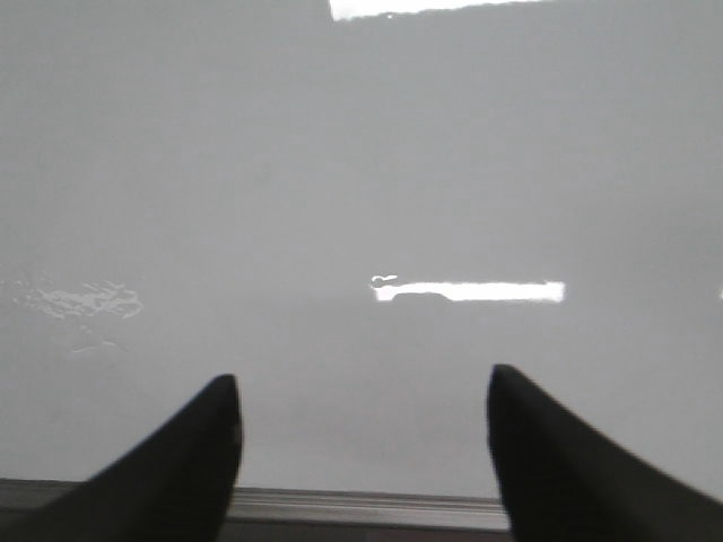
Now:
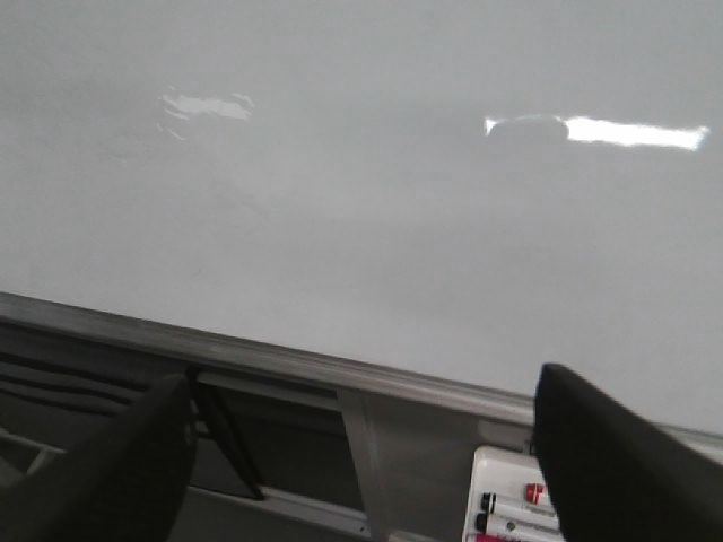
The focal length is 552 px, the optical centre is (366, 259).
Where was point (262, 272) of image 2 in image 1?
[122, 405]
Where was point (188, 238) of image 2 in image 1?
[45, 381]
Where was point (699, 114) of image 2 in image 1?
[471, 224]
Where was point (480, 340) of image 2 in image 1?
[335, 440]
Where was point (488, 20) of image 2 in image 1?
[306, 168]
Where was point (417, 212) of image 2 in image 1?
[266, 326]
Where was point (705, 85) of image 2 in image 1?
[470, 203]
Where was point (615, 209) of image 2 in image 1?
[426, 304]
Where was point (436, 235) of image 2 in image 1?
[285, 344]
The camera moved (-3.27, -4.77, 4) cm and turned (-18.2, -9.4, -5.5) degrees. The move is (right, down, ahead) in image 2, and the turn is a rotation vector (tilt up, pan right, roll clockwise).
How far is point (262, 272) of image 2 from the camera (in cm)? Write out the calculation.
Same point in image 1: (122, 405)
Lens distortion: small
With the camera's turn undone = (122, 405) rotated by (18.2, 9.4, 5.5) degrees = (225, 205)
Disparity in y = 205 − 272 = -67 px
Pixels from centre = 205 − 259 = -54 px
Depth = (focal length × move down − pixels from centre × move ahead) ÷ disparity = (552 × (-4.77) − (-54) × 4) ÷ (-67) = (-2633.04 − (-216)) ÷ (-67) = -2417.04 ÷ (-67) = 36.1 cm
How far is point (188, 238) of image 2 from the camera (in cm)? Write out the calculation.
Same point in image 1: (45, 381)
Lens distortion: small
With the camera's turn undone = (45, 381) rotated by (18.2, 9.4, 5.5) degrees = (158, 176)
Disparity in y = 176 − 238 = -62 px
Pixels from centre = 176 − 259 = -83 px
Depth = (focal length × move down − pixels from centre × move ahead) ÷ disparity = (552 × (-4.77) − (-83) × 4) ÷ (-62) = (-2633.04 − (-332)) ÷ (-62) = -2301.04 ÷ (-62) = 37.1 cm
